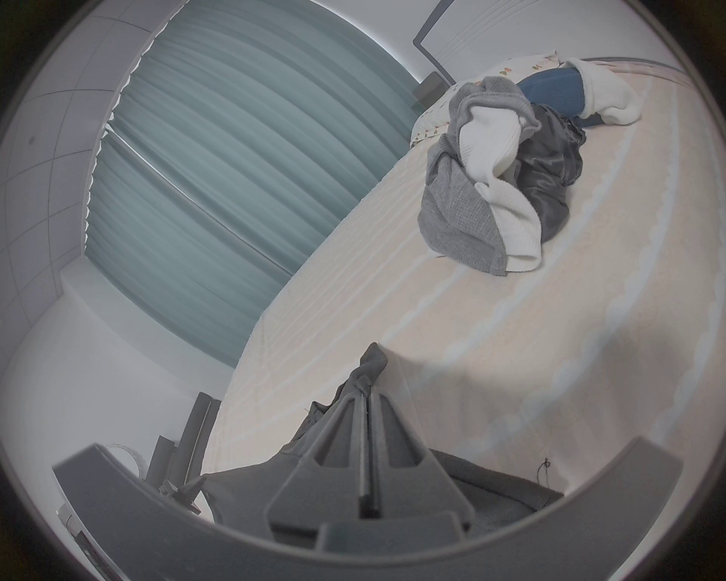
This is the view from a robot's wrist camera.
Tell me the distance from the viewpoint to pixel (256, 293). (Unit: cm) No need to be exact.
156 centimetres
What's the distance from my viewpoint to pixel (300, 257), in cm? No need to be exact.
147 centimetres
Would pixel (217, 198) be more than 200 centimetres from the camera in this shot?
No
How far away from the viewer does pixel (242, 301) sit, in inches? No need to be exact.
62 inches
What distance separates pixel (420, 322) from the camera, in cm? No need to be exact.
22 centimetres
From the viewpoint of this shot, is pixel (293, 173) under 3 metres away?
Yes
